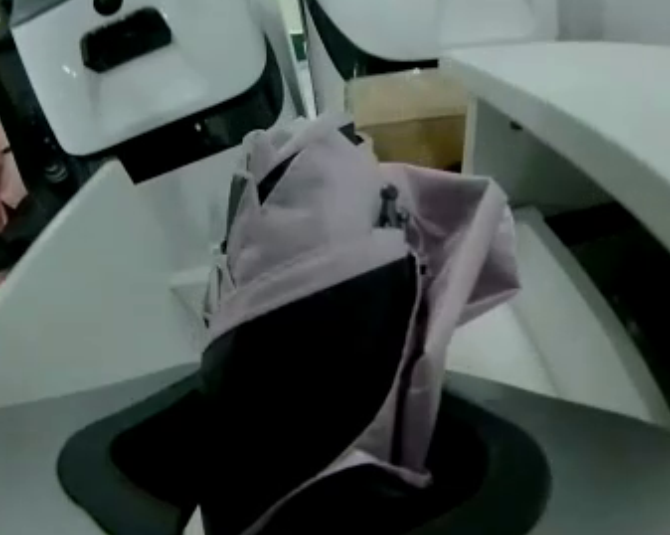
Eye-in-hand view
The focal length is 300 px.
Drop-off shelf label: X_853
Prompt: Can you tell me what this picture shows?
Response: It shows a loosely bunched mauve and black piece of fabric close to the camera, with white panels, a white tabletop and a tan box behind it.

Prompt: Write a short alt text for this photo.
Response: A crumpled pale mauve and black fabric item in front of white equipment and a white table.

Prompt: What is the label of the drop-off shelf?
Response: The drop-off shelf label is X_853.

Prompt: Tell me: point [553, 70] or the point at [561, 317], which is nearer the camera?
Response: Of the two, point [553, 70] and the point at [561, 317], the one nearest the camera is point [553, 70].

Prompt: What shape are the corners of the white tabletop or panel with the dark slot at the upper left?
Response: Rounded

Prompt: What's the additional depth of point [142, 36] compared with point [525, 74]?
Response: Point [142, 36] sits deeper in the scene than point [525, 74], by 238 mm.

